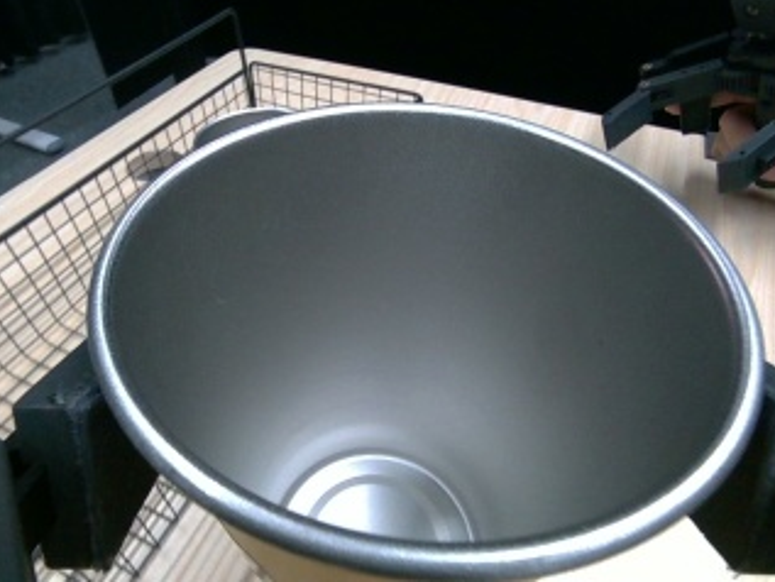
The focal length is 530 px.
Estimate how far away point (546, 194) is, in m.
0.087
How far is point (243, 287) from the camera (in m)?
0.096
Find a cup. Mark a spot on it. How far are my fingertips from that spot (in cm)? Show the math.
Where the fingertips would meet: at (392, 324), depth ≈ 11.4 cm
Cup: at (416, 338), depth ≈ 12.6 cm
Forward = object depth - fingertip depth = 12.6 - 11.4 = 1.2 cm
Right of the fingertips ≈ 0.7 cm
Down from the fingertips ≈ 0.4 cm
Total distance = √(forward² + right² + down²) = √(1.2² + 0.7² + 0.4²) = 1.4 cm
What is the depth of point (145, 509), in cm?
25.0
